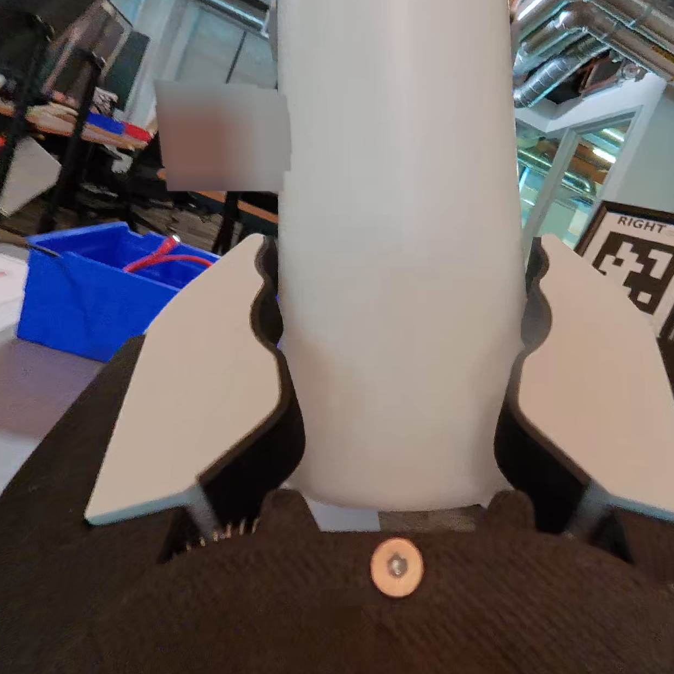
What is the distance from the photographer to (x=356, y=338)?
0.108 meters

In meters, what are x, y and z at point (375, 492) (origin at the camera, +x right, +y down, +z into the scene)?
(0.011, 0.035, 0.110)

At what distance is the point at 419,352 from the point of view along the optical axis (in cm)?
10.4

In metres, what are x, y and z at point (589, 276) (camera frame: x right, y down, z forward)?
(0.061, -0.014, 0.096)

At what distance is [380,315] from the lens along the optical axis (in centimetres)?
10.5

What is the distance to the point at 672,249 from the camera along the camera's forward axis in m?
0.745

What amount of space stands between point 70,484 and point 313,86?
3.64 inches

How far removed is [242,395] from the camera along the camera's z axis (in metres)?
0.082

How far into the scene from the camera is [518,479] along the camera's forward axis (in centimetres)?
7.5

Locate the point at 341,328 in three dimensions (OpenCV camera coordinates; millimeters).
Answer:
(2, -3, 109)

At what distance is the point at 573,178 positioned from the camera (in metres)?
4.258

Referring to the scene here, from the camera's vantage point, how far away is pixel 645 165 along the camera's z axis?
2594 millimetres

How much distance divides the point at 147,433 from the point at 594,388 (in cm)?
7.4

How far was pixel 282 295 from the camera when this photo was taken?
0.123 metres
